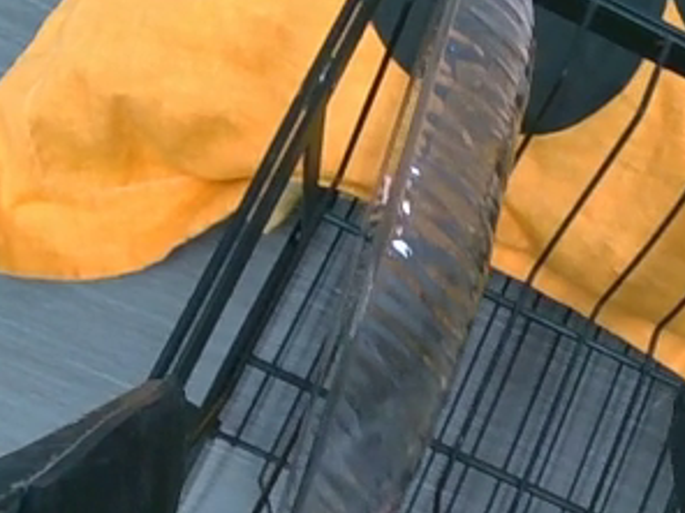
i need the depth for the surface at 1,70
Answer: 19.3 inches
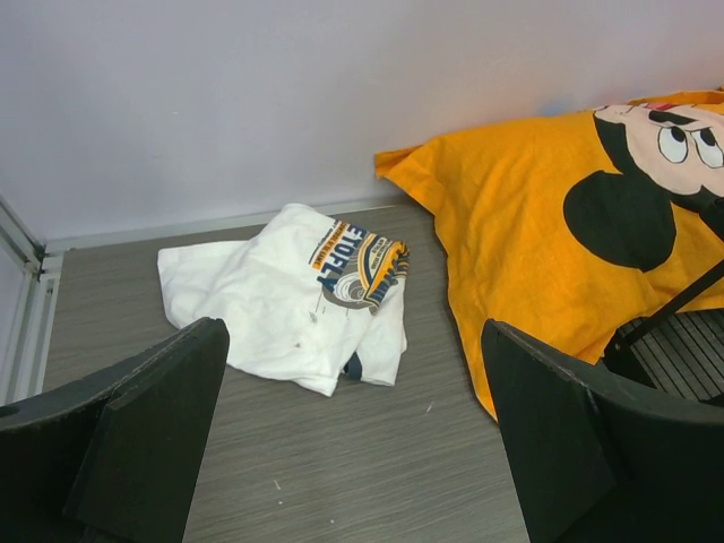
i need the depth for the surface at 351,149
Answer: 25.8 inches
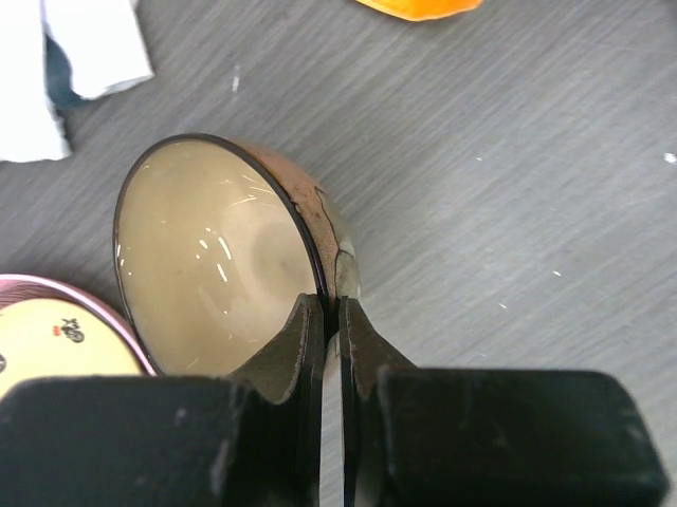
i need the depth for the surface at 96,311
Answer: 10.0 inches
